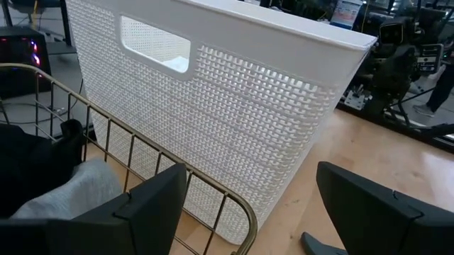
**Question:** How far forward must the end effector still travel before its fingertips come level with the black cloth seen at (38, 161)? Use millimeters.
**Answer:** 84 mm

**Question:** Sideways distance, fingertips to the black cloth seen at (38, 161)? Use millimeters.
**Answer:** 181 mm to the left

